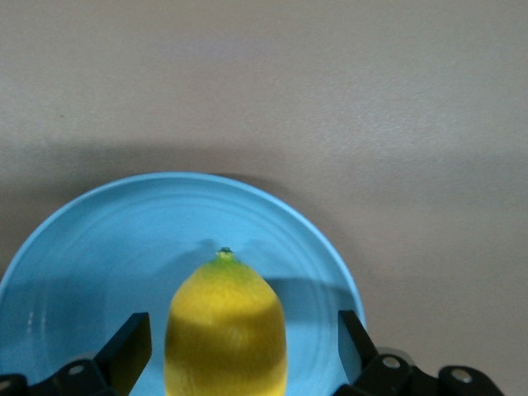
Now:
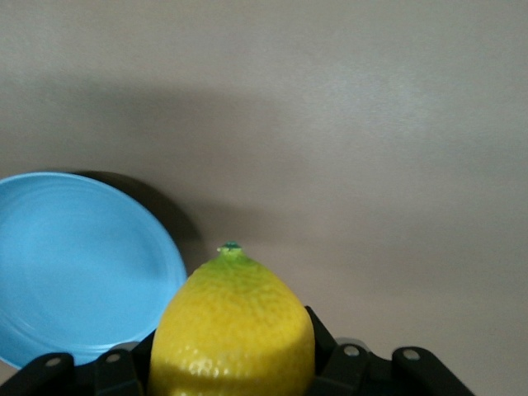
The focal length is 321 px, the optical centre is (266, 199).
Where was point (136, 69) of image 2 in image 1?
[272, 21]
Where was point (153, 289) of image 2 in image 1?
[301, 347]
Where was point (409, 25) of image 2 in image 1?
out of view
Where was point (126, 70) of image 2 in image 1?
[258, 23]
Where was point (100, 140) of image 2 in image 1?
[219, 128]
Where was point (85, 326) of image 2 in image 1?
out of view
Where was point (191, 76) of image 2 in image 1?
[349, 24]
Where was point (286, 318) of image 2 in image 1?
moved
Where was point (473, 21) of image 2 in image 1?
out of view
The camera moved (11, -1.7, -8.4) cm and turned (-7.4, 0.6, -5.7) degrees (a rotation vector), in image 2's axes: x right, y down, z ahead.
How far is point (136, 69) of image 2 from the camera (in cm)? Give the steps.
In image 1: (272, 21)
Lens distortion: small
With the camera's turn undone = (272, 21) rotated by (7.4, -0.6, 5.7) degrees = (290, -36)
Shift in x = 290 - 136 = 154 px
Pixels from centre = 290 - 266 = 24 px
Depth = (focal length * move right - pixels from centre * move ahead) / shift = (321 * 11 - 24 * (-8.4)) / 154 = (3531 - (-201.6)) / 154 = 3732.6 / 154 = 24.2 cm
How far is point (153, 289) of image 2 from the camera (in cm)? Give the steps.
In image 1: (301, 347)
Lens distortion: small
With the camera's turn undone = (301, 347) rotated by (7.4, -0.6, 5.7) degrees = (284, 302)
Shift in x = 284 - 153 = 131 px
Pixels from centre = 284 - 266 = 18 px
Depth = (focal length * move right - pixels from centre * move ahead) / shift = (321 * 11 - 18 * (-8.4)) / 131 = (3531 - (-151.2)) / 131 = 3682.2 / 131 = 28.1 cm
